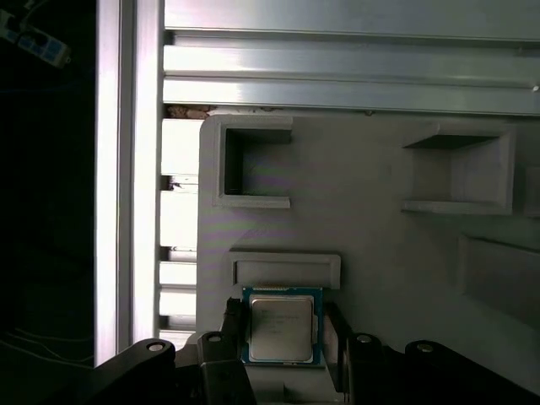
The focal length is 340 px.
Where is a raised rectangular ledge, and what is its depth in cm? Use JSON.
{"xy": [286, 270], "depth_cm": 17.1}
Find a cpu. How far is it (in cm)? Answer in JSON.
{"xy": [283, 332], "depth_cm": 15.5}
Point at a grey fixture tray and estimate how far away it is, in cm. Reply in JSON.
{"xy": [380, 229], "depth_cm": 17.9}
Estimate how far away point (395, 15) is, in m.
0.18
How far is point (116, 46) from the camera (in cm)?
18.2
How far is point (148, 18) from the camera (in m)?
0.18
